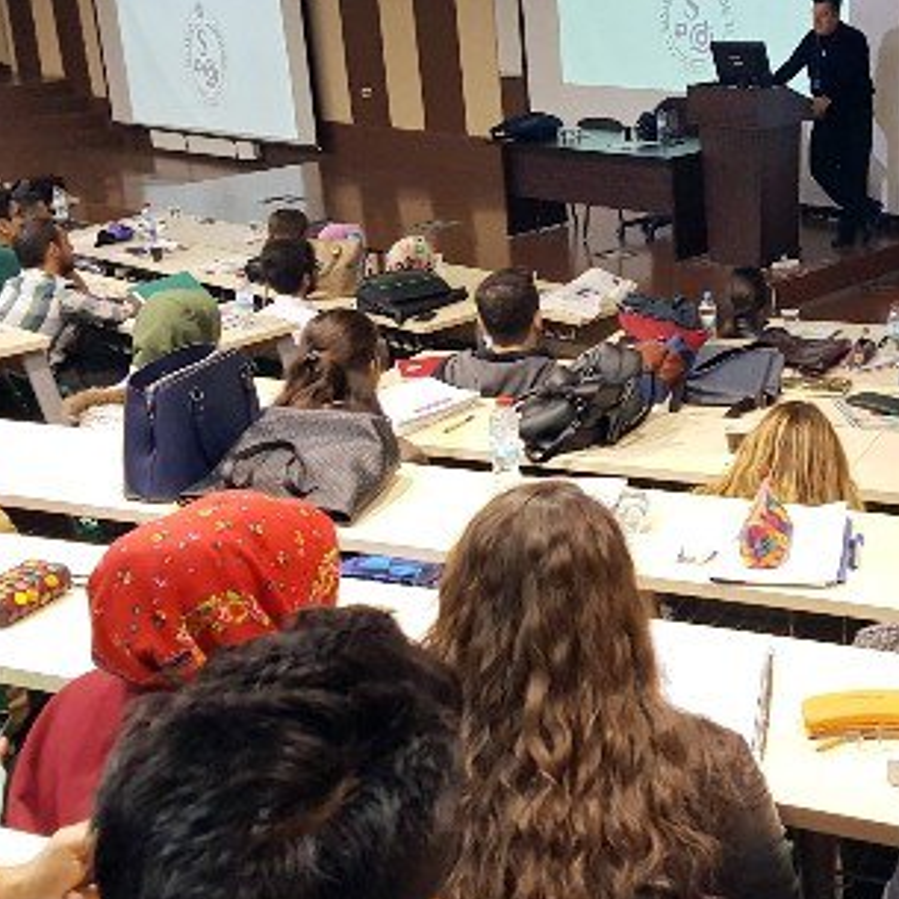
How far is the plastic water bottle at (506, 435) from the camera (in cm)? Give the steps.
Edge pixels: (500, 399), (509, 481)
Real size ≈ 22.4 cm
Apparent size = sqrt((509 - 500)^2 + (481 - 399)^2) = 82 px
Focal length ≈ 1550 px
Distance from the camera = focal length * real size / apparent size = 1550 * 22.4 / 82 = 423.4 cm
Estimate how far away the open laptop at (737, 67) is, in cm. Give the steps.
Edge pixels: (712, 63), (770, 63)
Real size ≈ 32.3 cm
Apparent size = 770 - 712 = 58 px
Distance from the camera = focal length * real size / apparent size = 1550 * 32.3 / 58 = 863.2 cm
